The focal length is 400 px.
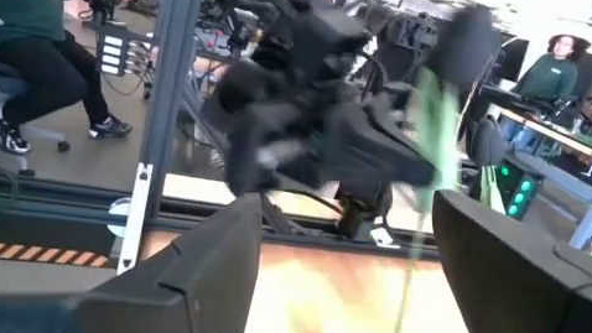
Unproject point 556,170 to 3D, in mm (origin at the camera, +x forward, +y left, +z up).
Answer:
(3184, -2109, -28)

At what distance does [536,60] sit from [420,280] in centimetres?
372.8

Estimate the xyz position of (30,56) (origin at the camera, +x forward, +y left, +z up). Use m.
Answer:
(1.725, 1.161, 0.483)

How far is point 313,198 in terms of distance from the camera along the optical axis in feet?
2.708

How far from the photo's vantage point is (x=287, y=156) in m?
0.269

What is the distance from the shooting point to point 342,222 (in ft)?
2.386

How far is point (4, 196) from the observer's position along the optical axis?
554mm

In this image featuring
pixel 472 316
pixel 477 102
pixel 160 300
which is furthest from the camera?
pixel 477 102

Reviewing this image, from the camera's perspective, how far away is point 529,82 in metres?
3.585

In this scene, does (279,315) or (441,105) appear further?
(279,315)

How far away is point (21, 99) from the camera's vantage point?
180.8 cm

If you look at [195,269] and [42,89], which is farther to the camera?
[42,89]

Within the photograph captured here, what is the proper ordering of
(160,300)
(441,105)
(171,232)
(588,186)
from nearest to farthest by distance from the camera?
(160,300)
(441,105)
(171,232)
(588,186)

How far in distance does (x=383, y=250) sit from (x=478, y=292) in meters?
0.675

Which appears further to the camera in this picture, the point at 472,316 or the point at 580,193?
the point at 580,193

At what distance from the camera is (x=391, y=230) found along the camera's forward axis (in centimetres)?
78.6

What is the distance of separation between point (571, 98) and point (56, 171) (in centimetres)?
402.3

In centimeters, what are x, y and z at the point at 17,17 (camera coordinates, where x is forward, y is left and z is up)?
(168.7, 119.7, 64.1)

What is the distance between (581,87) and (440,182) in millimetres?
4153

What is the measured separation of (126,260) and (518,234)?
51.8cm

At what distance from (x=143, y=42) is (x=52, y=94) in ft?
1.658

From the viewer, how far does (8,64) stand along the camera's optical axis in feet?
5.673

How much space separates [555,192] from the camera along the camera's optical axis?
3256 mm
